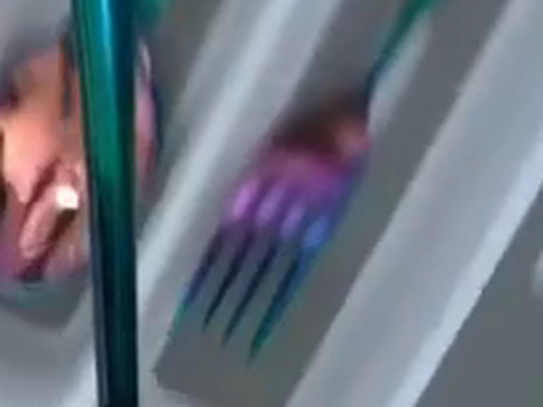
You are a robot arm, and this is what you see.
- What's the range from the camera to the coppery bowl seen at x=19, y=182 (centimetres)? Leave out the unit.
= 18.6
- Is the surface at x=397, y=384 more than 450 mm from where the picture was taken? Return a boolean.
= False
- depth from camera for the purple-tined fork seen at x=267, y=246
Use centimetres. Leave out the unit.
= 20.1
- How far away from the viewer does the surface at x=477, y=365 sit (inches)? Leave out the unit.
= 8.3
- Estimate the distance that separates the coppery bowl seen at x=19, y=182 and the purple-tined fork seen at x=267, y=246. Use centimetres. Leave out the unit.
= 5.8
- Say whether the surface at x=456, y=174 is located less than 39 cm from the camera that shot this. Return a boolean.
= True
